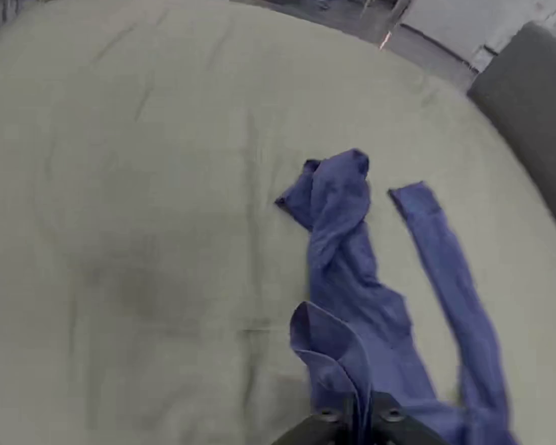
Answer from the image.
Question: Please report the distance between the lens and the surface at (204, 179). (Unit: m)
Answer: ~0.325 m

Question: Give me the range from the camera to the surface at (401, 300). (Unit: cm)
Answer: ~28.3 cm

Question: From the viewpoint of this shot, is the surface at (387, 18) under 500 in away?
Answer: Yes

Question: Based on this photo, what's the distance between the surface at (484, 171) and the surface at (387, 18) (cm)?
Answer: ~691.0 cm

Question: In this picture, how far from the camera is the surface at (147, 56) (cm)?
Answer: ~47.2 cm

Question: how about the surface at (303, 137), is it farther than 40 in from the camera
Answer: No

